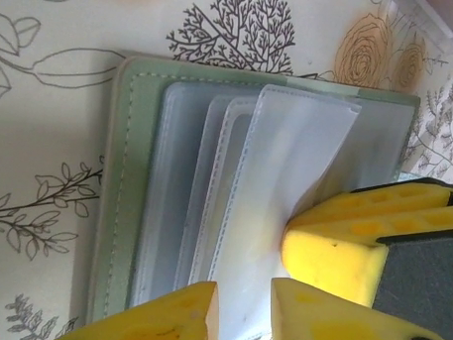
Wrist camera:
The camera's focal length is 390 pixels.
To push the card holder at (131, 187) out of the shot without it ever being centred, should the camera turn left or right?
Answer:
Right.
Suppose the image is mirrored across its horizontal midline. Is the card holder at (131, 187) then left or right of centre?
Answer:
Left.
